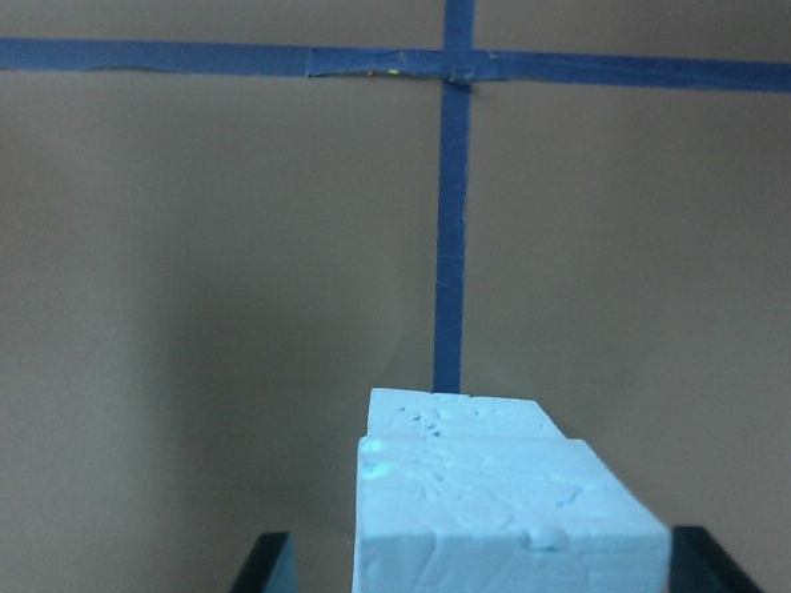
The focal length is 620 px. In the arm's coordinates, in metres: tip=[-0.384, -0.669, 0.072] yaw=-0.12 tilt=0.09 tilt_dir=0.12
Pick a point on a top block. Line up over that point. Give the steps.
Top block: pixel (505, 532)
Spot straight below the gripper: (477, 543)
Offset right in the picture ≈ 0.001 m
Offset up in the picture ≈ 0.017 m
Picture right, in the arm's axes = (cos(yaw), sin(yaw)) = (cos(-0.12), sin(-0.12)) = (0.993, -0.120)
Picture up, in the arm's axes = (-sin(yaw), cos(yaw)) = (0.120, 0.993)
Move = offset right * picture right + offset up * picture up = 0.001 * (0.993, -0.120) + 0.017 * (0.120, 0.993) = (0.003, 0.017) m
New position = tip + move = (-0.384, -0.669) + (0.003, 0.017) = (-0.381, -0.652) m
Distance to move = sqrt(0.003^2 + 0.017^2) = 0.017 m
Lined up already (within 0.02 m)? 0.017 < 0.02, so yes
